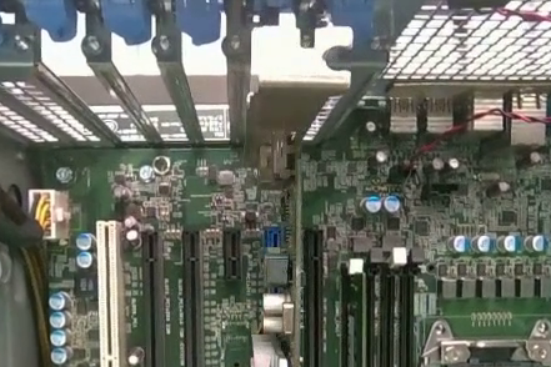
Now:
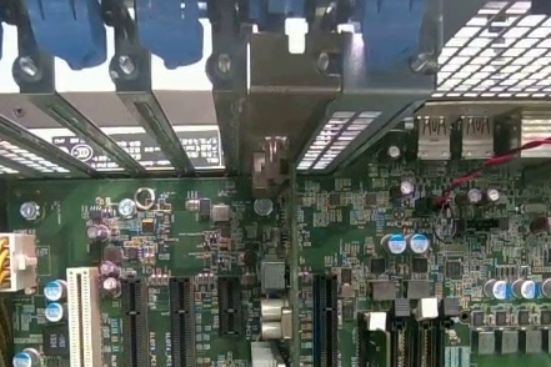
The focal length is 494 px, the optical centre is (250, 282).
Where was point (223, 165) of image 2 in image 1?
[228, 137]
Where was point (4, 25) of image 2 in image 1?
[78, 13]
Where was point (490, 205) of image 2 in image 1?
[452, 173]
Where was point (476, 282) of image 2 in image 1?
[441, 238]
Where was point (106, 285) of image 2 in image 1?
[129, 236]
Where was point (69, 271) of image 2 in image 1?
[98, 223]
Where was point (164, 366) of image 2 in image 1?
[176, 308]
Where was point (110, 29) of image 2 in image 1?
[153, 17]
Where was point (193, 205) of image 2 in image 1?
[202, 171]
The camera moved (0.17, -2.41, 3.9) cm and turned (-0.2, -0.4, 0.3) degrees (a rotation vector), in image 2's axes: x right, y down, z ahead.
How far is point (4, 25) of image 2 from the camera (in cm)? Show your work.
Match in image 1: (78, 13)
Lens distortion: small
Corrected for the turn = (78, 13) rotated by (0.2, 0.4, -0.3) degrees = (80, 12)
Disparity in x = 80 - 4 = 76 px
Pixels from centre = 80 - 250 = -170 px
Depth = (focal length * move right - pixels from centre * move ahead) / disparity = (494 * 0.17 - (-170) * 3.9) / 76 = (83.98 - (-663)) / 76 = 746.98 / 76 = 9.8 cm
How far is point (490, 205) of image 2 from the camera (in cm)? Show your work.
Match in image 1: (452, 173)
Lens distortion: small
Corrected for the turn = (452, 173) rotated by (0.2, 0.4, -0.3) degrees = (456, 170)
Disparity in y = 170 - 205 = -35 px
Pixels from centre = 170 - 282 = -112 px
Depth = (focal length * move down - pixels from centre * move ahead) / disparity = (494 * (-2.41) - (-112) * 3.9) / (-35) = (-1190.54 - (-436.8)) / (-35) = -753.74 / (-35) = 21.5 cm
